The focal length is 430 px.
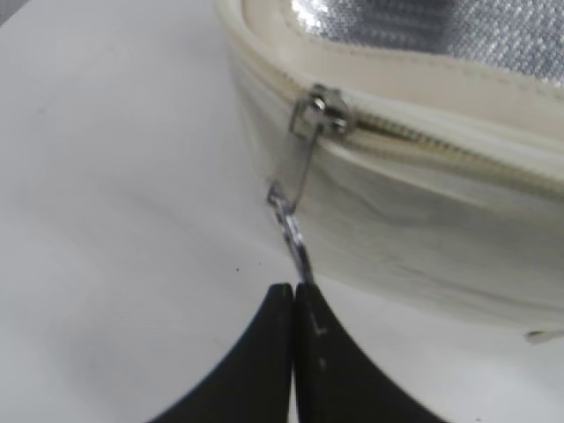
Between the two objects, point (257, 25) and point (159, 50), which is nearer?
point (257, 25)

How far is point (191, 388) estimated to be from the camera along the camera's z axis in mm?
201

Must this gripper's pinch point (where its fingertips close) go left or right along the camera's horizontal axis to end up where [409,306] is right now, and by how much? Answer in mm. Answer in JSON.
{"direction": "right", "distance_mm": 58}

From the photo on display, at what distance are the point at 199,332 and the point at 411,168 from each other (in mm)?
155

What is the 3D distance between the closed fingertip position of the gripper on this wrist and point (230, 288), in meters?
0.104

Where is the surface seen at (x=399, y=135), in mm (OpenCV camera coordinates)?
(23, -12, 86)

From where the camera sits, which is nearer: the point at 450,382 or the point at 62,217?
the point at 450,382

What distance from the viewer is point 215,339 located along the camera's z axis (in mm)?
209

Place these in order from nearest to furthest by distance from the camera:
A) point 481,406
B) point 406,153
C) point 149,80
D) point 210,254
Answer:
point 406,153 → point 481,406 → point 210,254 → point 149,80

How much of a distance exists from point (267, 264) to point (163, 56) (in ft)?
0.540

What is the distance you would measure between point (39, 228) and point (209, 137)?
109 mm

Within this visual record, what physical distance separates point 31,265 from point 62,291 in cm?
2.6

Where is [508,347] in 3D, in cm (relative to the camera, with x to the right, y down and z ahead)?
(10.0, 6.7, 19.4)

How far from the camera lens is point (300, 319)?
3.82 inches

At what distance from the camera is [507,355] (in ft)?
0.632

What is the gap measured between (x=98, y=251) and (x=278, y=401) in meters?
0.197

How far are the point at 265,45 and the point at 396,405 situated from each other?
0.260 ft

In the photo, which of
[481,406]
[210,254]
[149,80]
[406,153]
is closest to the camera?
[406,153]

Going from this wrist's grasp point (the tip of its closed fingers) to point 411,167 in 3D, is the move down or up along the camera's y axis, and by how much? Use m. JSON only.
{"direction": "up", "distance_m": 0.038}

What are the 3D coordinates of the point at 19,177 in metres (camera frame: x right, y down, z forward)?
(-0.158, -0.012, 0.264)

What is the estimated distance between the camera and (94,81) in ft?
0.957

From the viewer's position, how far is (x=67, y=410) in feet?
0.666

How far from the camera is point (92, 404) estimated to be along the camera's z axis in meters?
0.203

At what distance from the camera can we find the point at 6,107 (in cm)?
29.1

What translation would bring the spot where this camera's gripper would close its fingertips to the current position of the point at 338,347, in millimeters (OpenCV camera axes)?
(9, -3, -36)

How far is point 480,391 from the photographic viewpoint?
0.616ft

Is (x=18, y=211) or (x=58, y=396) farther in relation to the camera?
(x=18, y=211)
